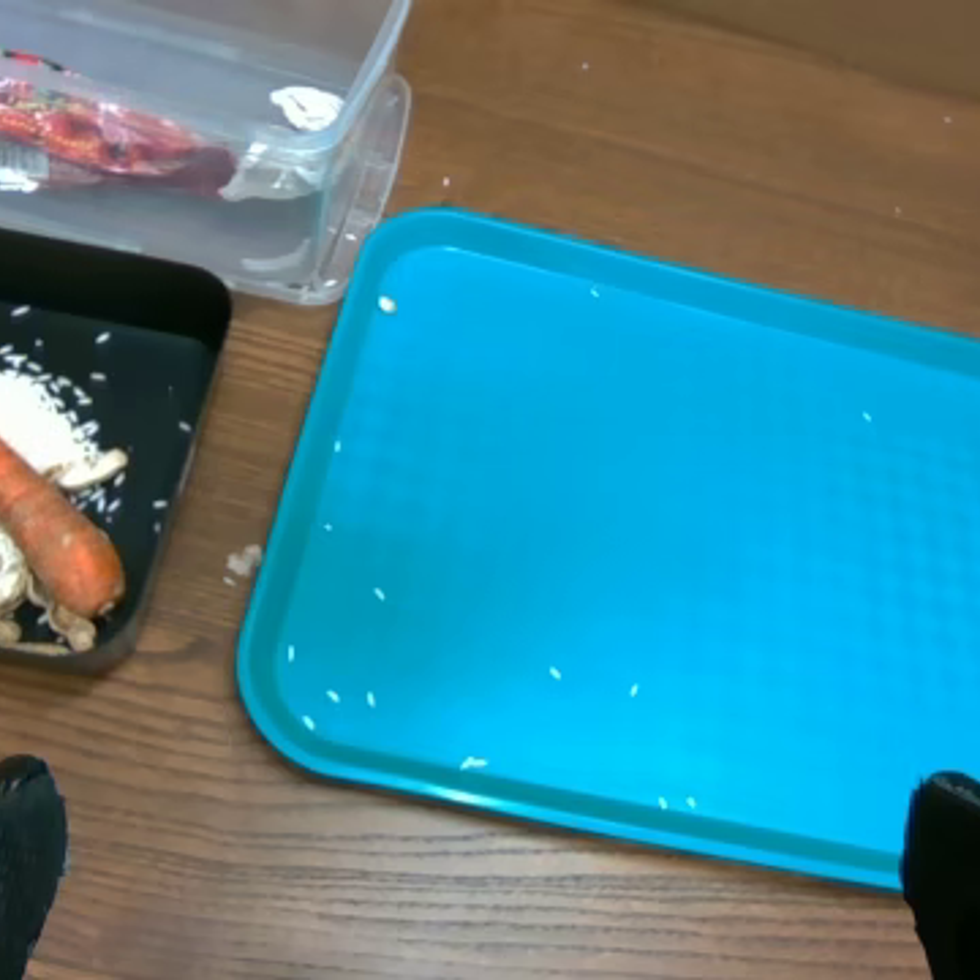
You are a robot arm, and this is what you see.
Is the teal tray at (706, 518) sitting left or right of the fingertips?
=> Right.
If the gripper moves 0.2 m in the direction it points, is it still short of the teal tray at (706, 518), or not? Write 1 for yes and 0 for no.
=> 1
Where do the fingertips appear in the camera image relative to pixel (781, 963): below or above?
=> Above.
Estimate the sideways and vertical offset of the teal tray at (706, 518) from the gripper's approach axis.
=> Right: 0.104 m and down: 0.125 m.
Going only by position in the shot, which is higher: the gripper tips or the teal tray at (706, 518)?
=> The teal tray at (706, 518).
